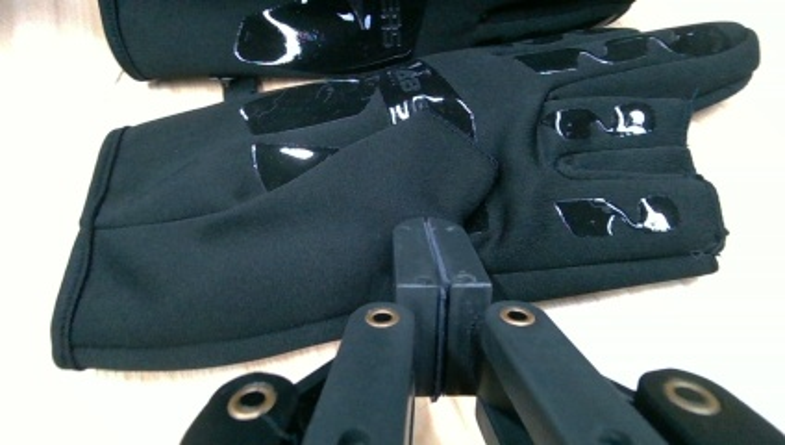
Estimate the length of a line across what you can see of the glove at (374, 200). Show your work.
True span ~ 21.1 cm
Edges: (71, 258), (683, 143)
Span in the image = sqrt((683 - 71)**2 + (258 - 143)**2) = 623 px
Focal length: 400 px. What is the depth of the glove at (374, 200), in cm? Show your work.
Distance = focal length * true span / span in the image = 400 * 21.1 / 623 = 13.5 cm
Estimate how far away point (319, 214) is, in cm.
12.0
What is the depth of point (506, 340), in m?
0.063
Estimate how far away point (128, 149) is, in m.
0.148
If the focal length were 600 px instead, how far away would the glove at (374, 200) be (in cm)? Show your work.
Distance = focal length * true span / span in the image = 600 * 21.1 / 623 = 20.3 cm
